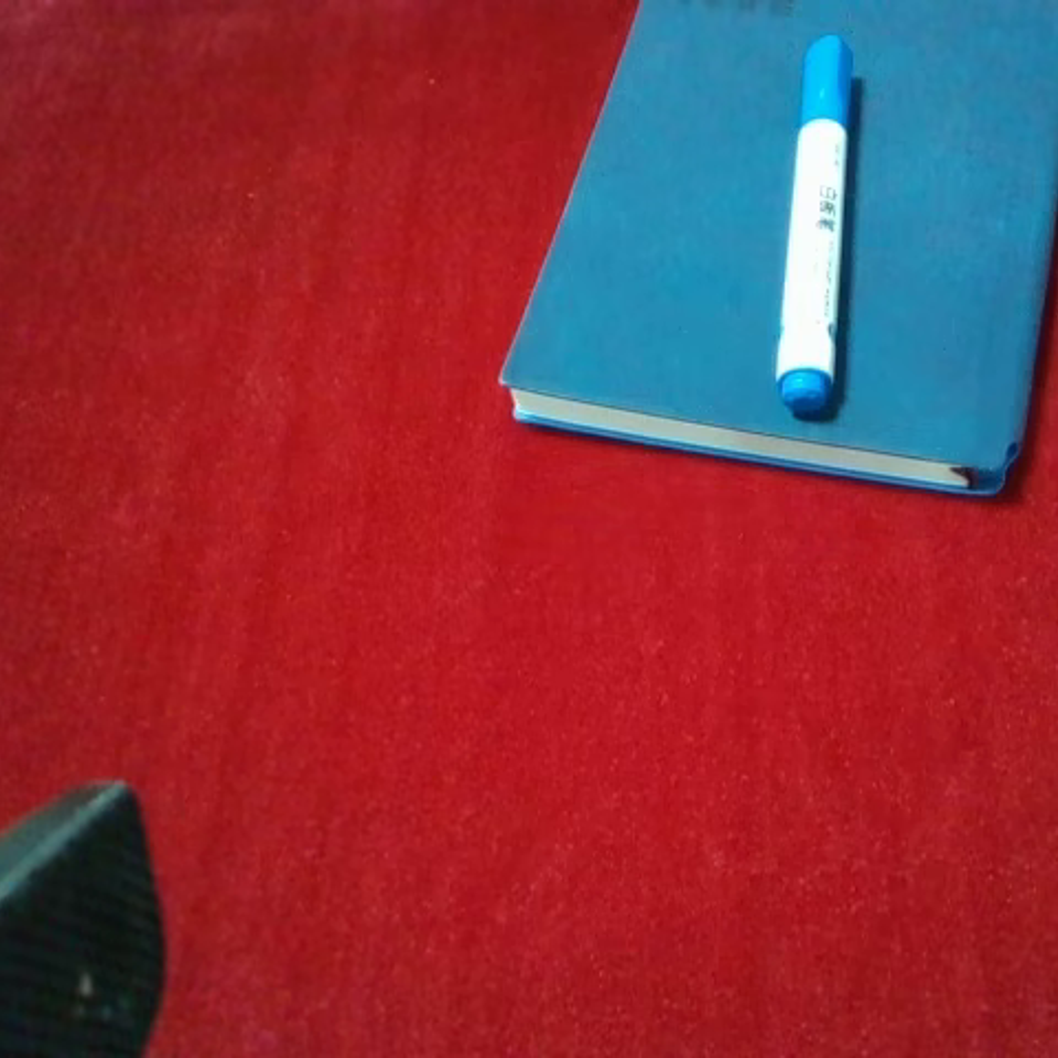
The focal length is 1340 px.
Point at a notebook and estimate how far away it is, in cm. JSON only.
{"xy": [651, 325], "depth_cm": 41.6}
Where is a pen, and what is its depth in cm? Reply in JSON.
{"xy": [823, 144], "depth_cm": 42.8}
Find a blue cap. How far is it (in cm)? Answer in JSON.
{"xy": [827, 78], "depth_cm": 44.1}
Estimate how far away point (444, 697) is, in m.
0.38
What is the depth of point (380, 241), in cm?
46.8
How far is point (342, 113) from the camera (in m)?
0.50
